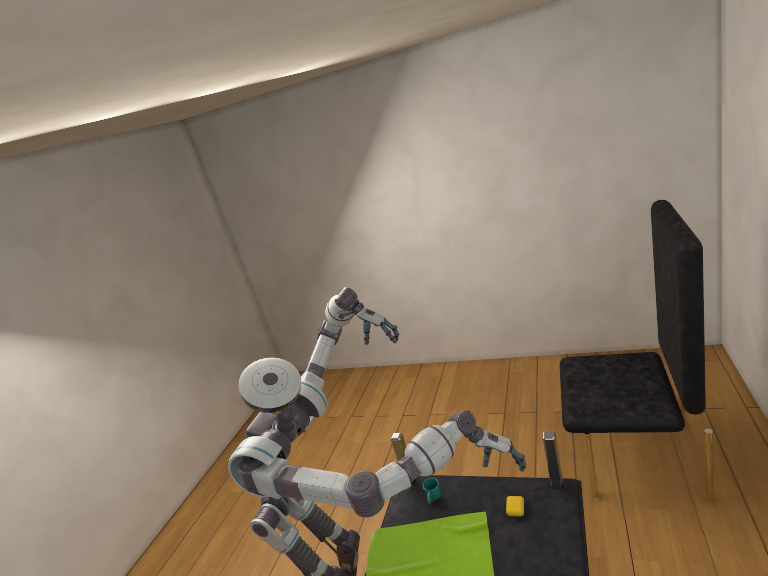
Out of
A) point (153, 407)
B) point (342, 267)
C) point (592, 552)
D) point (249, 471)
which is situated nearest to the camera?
point (249, 471)

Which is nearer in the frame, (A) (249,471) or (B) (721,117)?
(A) (249,471)

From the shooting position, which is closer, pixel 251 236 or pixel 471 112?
pixel 471 112

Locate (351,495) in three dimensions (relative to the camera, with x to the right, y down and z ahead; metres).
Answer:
(-0.108, 0.688, 1.595)

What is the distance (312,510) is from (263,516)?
0.267 m

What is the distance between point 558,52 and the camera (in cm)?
323.7

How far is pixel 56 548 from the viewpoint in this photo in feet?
9.412

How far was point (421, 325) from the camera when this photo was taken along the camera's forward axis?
14.740ft

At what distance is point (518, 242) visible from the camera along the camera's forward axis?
388.5 centimetres

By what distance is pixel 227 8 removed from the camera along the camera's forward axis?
97.1 cm

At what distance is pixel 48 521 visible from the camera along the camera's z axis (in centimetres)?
284.5

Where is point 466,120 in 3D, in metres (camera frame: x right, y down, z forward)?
(0.615, -1.250, 3.592)

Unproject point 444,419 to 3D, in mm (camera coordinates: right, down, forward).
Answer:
(482, 1048, 3836)

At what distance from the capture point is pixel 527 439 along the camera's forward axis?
340.3cm

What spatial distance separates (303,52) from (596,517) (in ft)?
9.335

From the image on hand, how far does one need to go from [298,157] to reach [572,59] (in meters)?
2.218

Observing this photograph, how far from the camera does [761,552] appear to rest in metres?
2.326

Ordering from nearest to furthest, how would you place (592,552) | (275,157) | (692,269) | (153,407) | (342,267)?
(692,269), (592,552), (153,407), (275,157), (342,267)

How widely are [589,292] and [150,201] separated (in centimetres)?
359.7

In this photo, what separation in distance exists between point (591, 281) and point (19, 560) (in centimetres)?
417.9

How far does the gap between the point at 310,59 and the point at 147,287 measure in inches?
89.25

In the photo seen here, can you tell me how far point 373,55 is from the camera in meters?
3.303
